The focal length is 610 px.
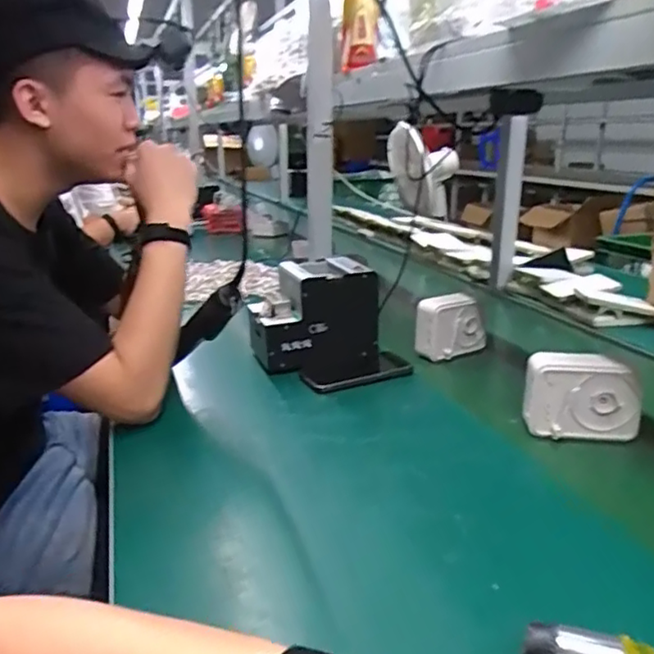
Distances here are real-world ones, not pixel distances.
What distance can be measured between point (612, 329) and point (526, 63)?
67.0 cm

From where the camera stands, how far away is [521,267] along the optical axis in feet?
4.756

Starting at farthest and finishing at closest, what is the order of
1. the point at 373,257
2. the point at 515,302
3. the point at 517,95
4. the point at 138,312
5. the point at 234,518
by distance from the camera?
1. the point at 373,257
2. the point at 515,302
3. the point at 517,95
4. the point at 138,312
5. the point at 234,518

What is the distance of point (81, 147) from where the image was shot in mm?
817

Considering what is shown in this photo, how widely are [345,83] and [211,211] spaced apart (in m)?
1.215

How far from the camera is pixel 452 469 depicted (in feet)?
2.200

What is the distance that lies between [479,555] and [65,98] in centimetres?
70.5

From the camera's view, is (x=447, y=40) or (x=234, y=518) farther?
(x=447, y=40)

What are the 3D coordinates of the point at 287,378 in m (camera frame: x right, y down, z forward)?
(-0.060, 0.078, 0.929)

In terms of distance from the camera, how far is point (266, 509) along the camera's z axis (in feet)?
2.253

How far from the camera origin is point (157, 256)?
0.801 meters

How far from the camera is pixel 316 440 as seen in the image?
755mm

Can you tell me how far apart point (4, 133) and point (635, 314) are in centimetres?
109.0

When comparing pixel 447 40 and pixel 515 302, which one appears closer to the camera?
pixel 447 40

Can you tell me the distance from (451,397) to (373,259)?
139.7cm

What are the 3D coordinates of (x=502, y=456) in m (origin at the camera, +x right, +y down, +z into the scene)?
(0.204, 0.151, 0.712)

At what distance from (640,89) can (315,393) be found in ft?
2.340

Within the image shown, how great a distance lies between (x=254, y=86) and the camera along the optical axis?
1780 mm

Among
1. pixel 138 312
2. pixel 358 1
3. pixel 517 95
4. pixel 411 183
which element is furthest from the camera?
pixel 411 183

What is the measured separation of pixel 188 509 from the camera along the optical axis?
71.5cm

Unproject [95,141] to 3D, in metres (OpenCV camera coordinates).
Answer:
(-0.310, -0.249, 0.822)

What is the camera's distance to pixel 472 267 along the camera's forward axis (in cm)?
158.6

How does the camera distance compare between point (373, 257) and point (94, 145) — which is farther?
point (373, 257)
